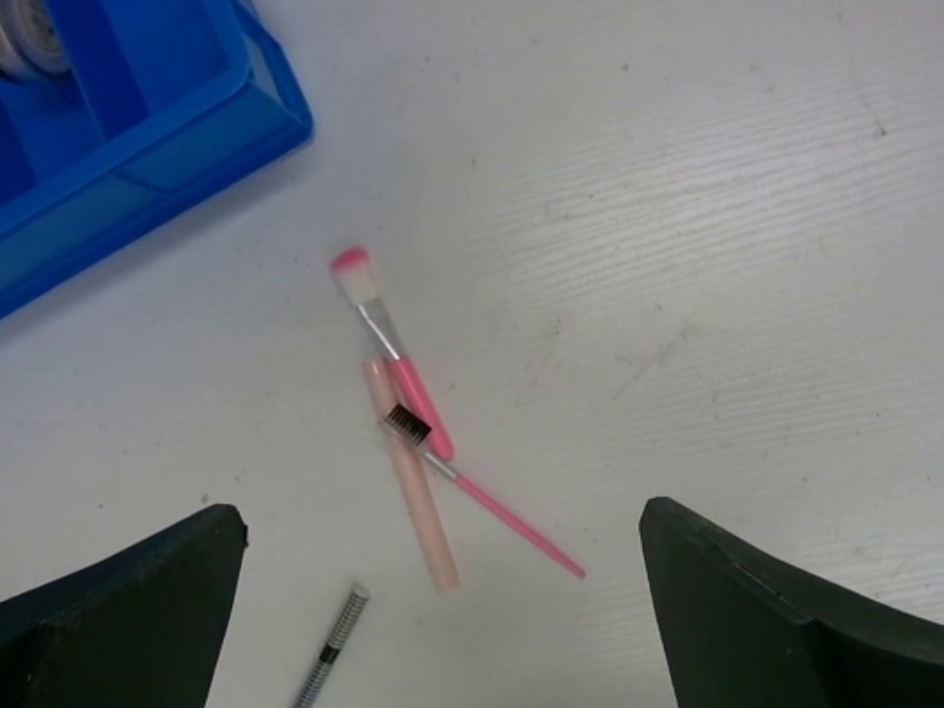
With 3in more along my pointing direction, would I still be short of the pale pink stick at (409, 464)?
Yes.

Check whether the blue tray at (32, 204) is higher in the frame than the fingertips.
Yes.

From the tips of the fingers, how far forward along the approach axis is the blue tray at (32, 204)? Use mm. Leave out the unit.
202

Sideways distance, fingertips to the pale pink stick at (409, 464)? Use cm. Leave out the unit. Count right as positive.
-2.4

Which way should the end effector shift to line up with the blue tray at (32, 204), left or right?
left

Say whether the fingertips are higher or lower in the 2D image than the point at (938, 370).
Lower.

